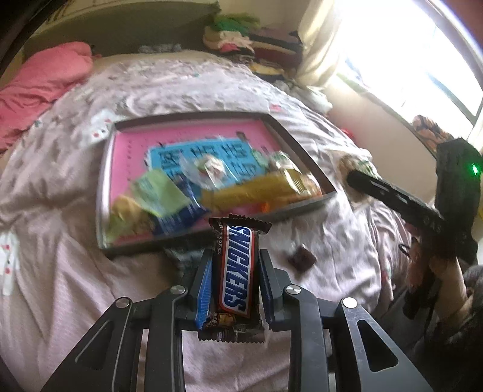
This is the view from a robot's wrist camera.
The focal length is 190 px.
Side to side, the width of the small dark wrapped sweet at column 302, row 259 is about 27 millimeters.
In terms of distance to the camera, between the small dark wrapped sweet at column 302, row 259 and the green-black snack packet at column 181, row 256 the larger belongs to the small dark wrapped sweet.
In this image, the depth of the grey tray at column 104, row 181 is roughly 184 millimeters.
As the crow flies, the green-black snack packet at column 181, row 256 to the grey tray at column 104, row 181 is 140 millimeters.
